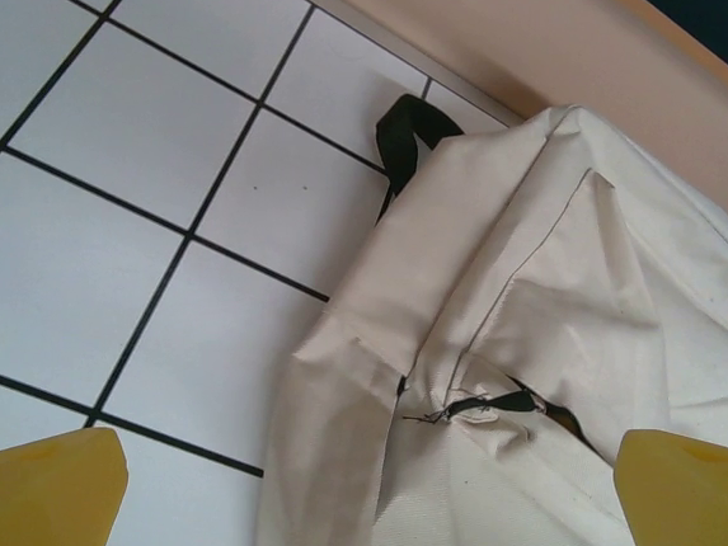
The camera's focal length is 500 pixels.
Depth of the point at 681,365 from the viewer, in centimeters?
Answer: About 30.1 cm.
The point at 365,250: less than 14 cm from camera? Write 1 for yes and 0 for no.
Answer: 0
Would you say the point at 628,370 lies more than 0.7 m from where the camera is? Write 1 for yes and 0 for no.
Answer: 0
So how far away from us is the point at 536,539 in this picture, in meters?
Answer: 0.256 m.
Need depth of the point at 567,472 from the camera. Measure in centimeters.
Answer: 24.5 cm.
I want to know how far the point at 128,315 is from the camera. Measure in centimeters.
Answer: About 25.0 cm from the camera.
